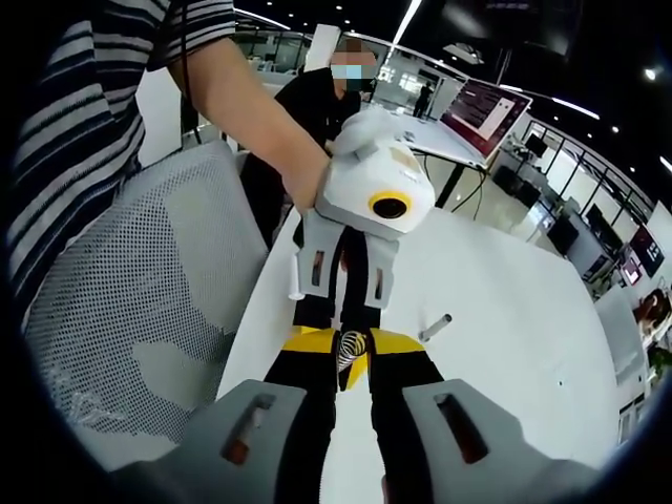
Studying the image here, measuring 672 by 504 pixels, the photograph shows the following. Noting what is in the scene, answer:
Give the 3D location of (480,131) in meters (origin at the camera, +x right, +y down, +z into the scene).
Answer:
(0.407, -0.338, 0.521)

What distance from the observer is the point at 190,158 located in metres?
0.171

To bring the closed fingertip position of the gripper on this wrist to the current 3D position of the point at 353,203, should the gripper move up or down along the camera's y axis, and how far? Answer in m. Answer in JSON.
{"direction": "up", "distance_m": 0.088}

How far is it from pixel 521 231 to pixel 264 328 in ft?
10.759

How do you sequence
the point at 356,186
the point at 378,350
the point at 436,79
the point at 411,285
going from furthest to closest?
the point at 436,79 → the point at 411,285 → the point at 356,186 → the point at 378,350

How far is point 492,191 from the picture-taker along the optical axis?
3.224 meters

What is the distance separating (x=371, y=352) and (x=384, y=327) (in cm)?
20.8

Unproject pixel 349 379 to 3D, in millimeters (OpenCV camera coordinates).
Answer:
(3, 97, 138)

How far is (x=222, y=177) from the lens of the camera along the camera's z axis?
0.220 meters

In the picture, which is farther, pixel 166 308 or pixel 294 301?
pixel 294 301

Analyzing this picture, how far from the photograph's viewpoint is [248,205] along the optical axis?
0.275 m

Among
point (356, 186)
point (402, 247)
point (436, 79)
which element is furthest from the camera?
point (436, 79)

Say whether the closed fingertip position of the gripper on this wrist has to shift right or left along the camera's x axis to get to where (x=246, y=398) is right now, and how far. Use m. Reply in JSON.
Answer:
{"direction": "left", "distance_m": 0.035}

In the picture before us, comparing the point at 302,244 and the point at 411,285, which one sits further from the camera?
the point at 411,285

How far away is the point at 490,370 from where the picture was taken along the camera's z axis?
25.7cm

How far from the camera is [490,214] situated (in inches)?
92.85

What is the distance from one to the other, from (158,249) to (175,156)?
88 millimetres

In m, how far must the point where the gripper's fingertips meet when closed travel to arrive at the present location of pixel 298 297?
0.048

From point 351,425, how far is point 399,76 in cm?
526.0

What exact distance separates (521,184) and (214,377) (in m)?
4.907

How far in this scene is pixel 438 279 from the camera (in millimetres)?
386

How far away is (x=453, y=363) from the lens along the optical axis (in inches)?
10.18

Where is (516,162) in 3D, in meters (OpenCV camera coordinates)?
(3.368, -1.607, 3.225)

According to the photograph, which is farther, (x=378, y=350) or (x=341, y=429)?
(x=341, y=429)

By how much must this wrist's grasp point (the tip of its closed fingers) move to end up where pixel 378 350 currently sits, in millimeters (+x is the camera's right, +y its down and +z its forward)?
(10, -16, -38)

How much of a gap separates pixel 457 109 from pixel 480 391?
0.860 m

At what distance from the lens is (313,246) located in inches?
6.16
